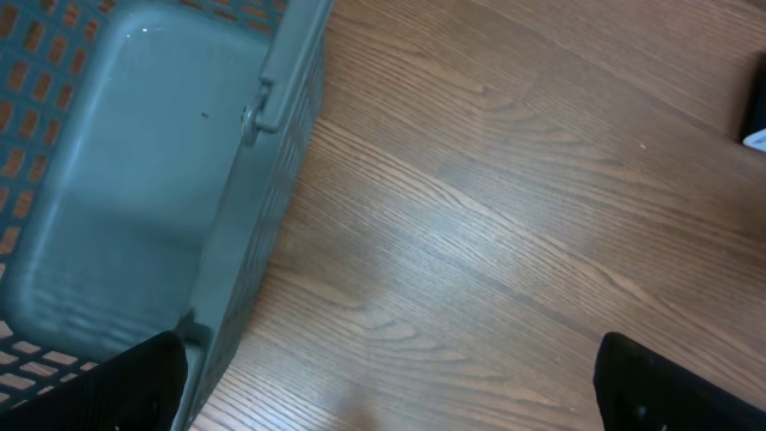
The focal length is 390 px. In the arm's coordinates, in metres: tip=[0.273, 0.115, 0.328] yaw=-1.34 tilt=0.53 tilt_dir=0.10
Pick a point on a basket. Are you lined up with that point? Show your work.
Basket: at (160, 90)
Going straight down, the gripper lands at: (360, 267)
Offset right in the picture ≈ -0.216 m
Offset up in the picture ≈ 0.186 m
Picture right, in the arm's axes = (cos(yaw), sin(yaw)) = (cos(-1.34), sin(-1.34)) = (0.229, -0.973)
Picture up, in the arm's axes = (-sin(yaw), cos(yaw)) = (0.973, 0.229)
Move = offset right · picture right + offset up · picture up = -0.216 · (0.229, -0.973) + 0.186 · (0.973, 0.229) = (0.132, 0.253) m
Target = tip + move = (0.273, 0.115) + (0.132, 0.253) = (0.405, 0.368) m
Length of the move = √(0.132² + 0.253²) = 0.285 m
Lined up (within 0.02 m)? 0.285 ≥ 0.02, so no
